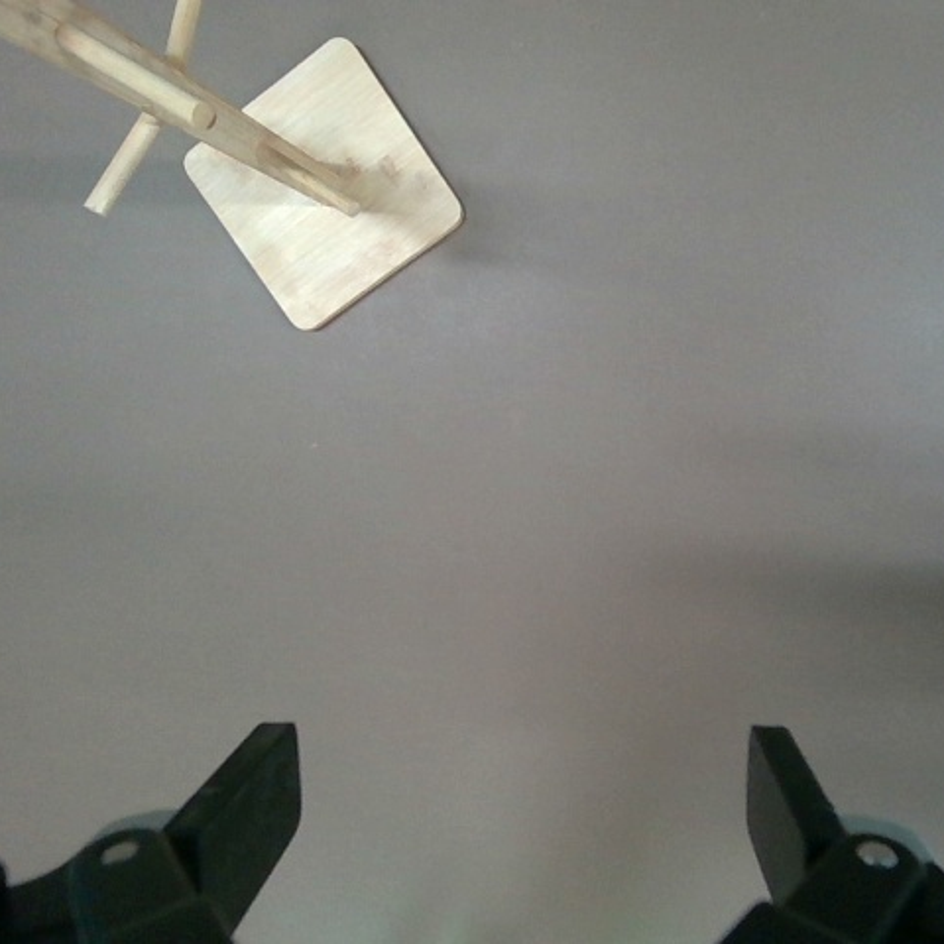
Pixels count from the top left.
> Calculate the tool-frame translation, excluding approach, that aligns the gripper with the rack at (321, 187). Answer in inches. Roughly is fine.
left 6; up 9
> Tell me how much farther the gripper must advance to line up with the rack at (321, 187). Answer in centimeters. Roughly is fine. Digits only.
35
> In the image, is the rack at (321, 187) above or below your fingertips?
above
